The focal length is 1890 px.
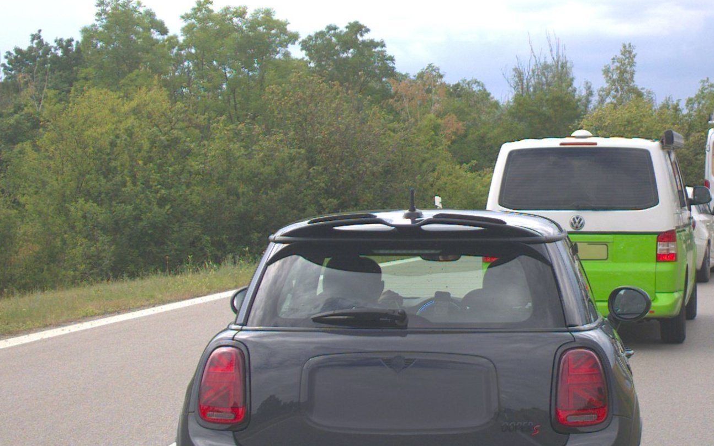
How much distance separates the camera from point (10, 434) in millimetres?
11726

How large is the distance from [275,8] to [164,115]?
33.6ft

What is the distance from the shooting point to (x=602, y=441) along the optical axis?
6504 millimetres

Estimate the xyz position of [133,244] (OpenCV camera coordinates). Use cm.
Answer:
(-470, 46, 3995)

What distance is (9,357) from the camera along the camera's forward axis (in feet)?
55.3

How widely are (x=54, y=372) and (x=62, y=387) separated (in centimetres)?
108

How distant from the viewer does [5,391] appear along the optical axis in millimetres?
14175

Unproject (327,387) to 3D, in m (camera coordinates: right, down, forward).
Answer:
(-0.10, 0.58, 6.68)

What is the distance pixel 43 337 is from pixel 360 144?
28.3 metres

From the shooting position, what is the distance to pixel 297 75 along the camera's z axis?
187 ft

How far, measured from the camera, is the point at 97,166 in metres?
42.7

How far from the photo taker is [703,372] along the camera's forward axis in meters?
15.2

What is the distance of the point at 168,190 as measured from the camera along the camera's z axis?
136 ft

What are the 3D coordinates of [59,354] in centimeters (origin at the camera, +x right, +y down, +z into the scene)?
(-266, 117, 1707)

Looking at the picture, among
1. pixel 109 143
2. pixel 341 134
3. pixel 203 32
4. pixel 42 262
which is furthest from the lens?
pixel 203 32

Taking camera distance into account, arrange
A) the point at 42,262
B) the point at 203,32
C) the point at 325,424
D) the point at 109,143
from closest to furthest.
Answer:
the point at 325,424
the point at 42,262
the point at 109,143
the point at 203,32

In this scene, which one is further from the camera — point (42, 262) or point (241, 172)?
point (241, 172)

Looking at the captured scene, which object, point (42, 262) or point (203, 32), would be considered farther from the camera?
point (203, 32)

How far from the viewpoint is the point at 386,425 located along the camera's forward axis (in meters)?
6.60

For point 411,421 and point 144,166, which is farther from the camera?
point 144,166

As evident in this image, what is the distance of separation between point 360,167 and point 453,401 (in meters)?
40.4

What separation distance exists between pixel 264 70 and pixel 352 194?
12.6 metres

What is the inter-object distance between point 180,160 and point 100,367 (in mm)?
26787
